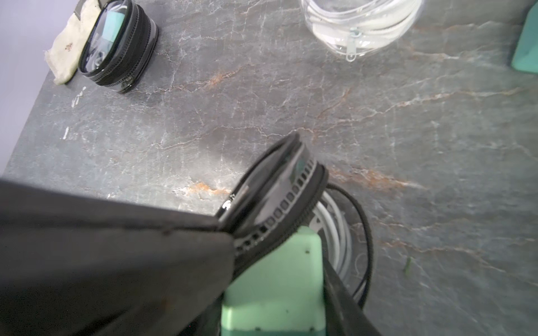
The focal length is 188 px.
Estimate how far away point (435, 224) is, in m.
0.104
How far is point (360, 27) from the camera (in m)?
0.119
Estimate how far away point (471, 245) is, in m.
0.097
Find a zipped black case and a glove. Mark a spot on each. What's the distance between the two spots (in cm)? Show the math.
Zipped black case: at (116, 47), depth: about 20.8 cm
Glove: at (66, 52), depth: about 33.1 cm
Gap across the image: about 20.0 cm
Depth gap = 33.1 - 20.8 = 12.3 cm
Total distance = sqrt(gap across the image^2 + depth gap^2) = sqrt(20.0^2 + 12.3^2) = 23.5 cm
